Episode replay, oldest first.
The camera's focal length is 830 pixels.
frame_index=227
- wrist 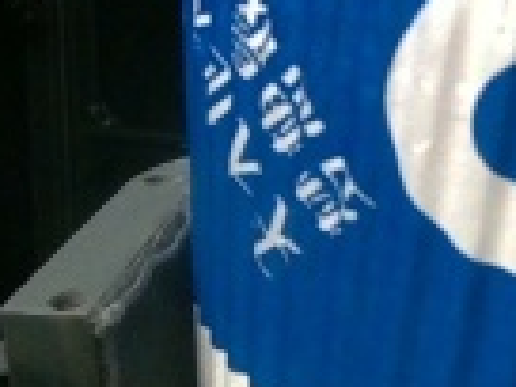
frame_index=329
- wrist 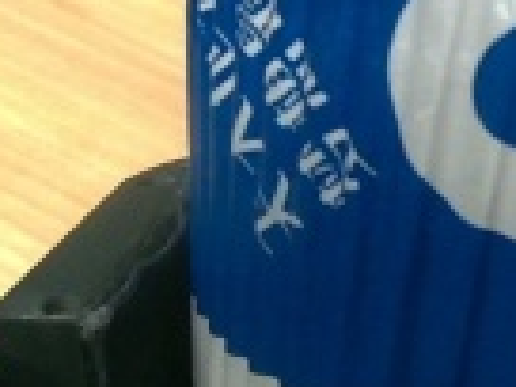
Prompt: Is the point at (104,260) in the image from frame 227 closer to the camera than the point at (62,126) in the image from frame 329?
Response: Yes.

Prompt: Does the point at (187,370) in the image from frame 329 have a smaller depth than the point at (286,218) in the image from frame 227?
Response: No.

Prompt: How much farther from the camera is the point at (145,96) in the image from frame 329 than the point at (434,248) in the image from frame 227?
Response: 25.9 centimeters.

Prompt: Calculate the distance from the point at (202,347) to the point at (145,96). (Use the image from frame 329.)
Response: 24.6 centimeters.

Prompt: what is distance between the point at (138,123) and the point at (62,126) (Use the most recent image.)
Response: 2.4 centimeters.

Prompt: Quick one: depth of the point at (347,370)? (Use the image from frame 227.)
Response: 6.2 centimeters.

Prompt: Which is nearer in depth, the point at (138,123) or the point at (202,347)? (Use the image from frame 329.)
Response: The point at (202,347).

